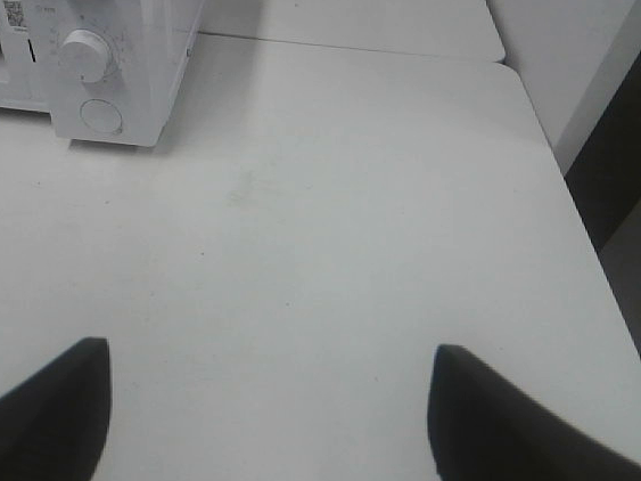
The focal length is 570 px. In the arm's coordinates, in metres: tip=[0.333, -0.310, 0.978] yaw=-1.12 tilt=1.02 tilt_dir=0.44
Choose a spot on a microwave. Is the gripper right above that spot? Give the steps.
Microwave: pixel (92, 54)
Spot straight below the gripper: below the picture
Error right in the picture ≈ -0.131 m
Error up in the picture ≈ 0.329 m
Picture right, in the arm's axes = (cos(yaw), sin(yaw)) = (cos(-1.12), sin(-1.12)) = (0.436, -0.900)
Picture up, in the arm's axes = (-sin(yaw), cos(yaw)) = (0.900, 0.436)
Move = error right × picture right + error up × picture up = -0.131 × (0.436, -0.900) + 0.329 × (0.900, 0.436) = (0.239, 0.261) m
Target = tip + move = (0.333, -0.310) + (0.239, 0.261) = (0.572, -0.049) m
Distance to move = √(0.239² + 0.261²) = 0.354 m
Lined up (within 0.02 m)? 0.354 ≥ 0.02, so no
